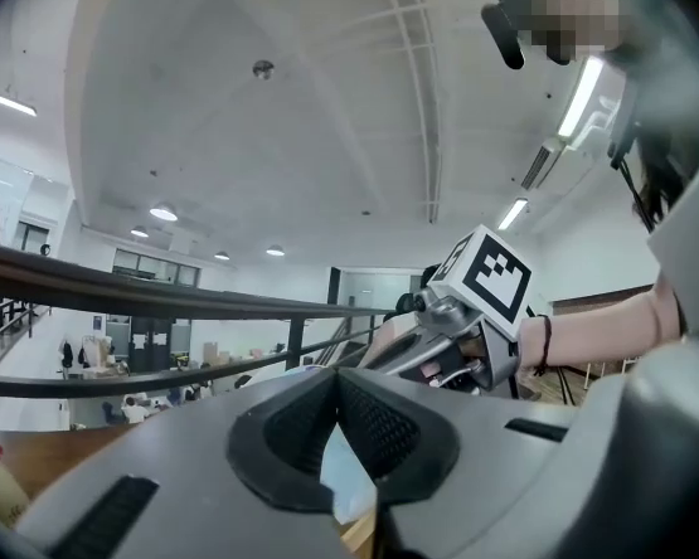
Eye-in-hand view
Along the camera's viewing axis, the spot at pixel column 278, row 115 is 203 centimeters out.
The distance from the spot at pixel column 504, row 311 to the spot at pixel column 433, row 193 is 414 centimeters.
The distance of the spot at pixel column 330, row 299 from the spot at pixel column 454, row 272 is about 573 centimeters.
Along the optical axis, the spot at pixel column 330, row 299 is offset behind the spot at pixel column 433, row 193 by 229 centimeters.
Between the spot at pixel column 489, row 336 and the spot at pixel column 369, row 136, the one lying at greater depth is the spot at pixel column 369, row 136.
